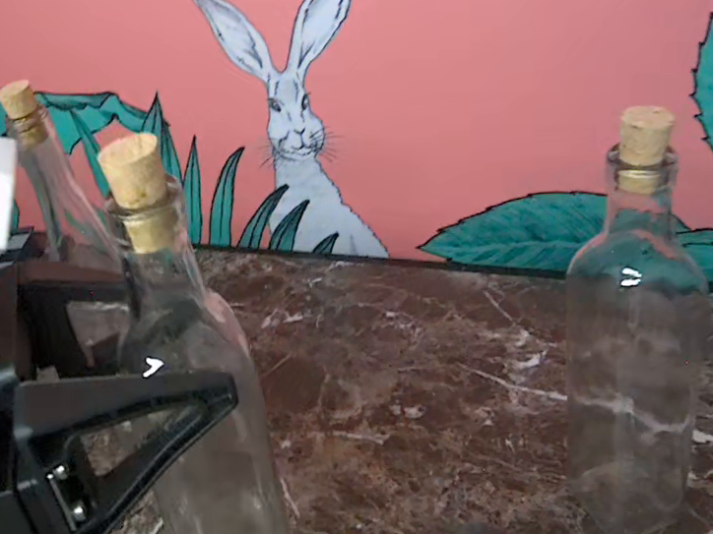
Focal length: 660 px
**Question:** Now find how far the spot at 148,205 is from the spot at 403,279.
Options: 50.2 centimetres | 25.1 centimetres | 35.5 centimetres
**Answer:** 50.2 centimetres

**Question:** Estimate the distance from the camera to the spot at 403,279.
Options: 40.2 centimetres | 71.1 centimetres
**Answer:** 71.1 centimetres

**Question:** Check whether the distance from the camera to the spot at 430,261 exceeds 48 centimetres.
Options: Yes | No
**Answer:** Yes

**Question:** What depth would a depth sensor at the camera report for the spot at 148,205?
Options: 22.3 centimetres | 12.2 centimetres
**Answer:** 22.3 centimetres

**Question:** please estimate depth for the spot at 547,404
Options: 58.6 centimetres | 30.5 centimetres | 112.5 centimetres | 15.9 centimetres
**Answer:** 58.6 centimetres

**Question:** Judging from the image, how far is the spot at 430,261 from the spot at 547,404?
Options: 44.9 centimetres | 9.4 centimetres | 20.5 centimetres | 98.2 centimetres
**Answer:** 20.5 centimetres

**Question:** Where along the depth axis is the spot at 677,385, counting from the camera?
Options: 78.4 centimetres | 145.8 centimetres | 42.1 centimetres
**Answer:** 42.1 centimetres

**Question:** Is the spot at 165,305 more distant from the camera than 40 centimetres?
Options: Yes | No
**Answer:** No

